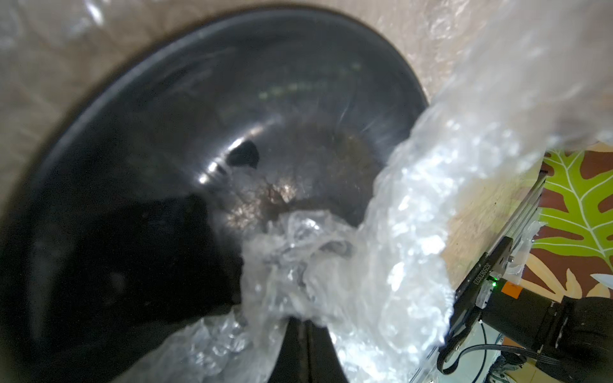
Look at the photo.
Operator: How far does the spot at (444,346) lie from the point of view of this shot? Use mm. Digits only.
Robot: 261
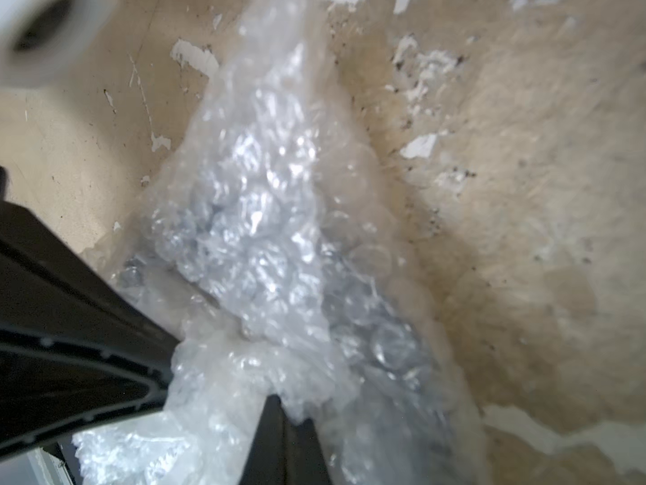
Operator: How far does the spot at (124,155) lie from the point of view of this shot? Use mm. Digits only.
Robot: 150
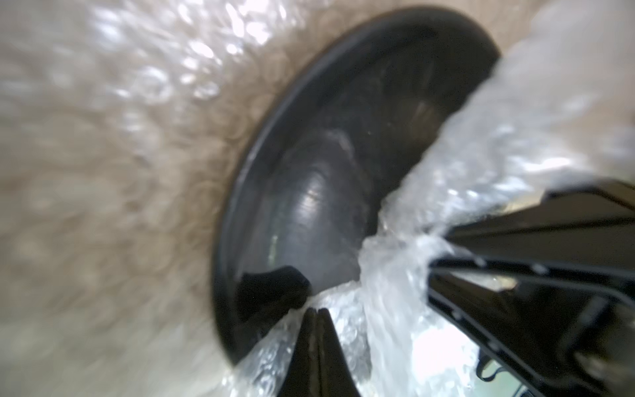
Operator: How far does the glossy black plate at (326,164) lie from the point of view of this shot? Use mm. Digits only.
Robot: 89
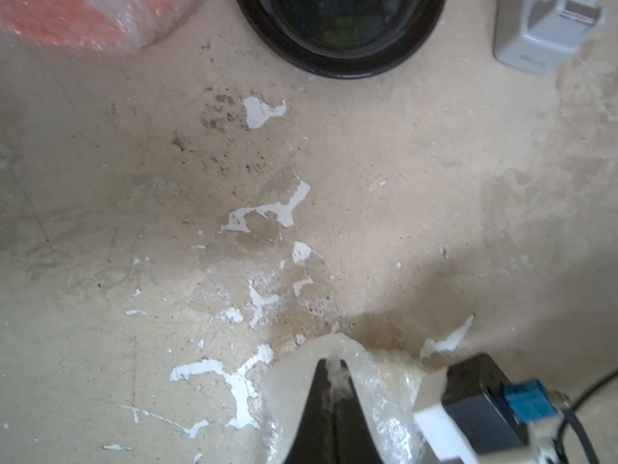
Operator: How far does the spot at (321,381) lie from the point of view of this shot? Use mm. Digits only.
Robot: 81
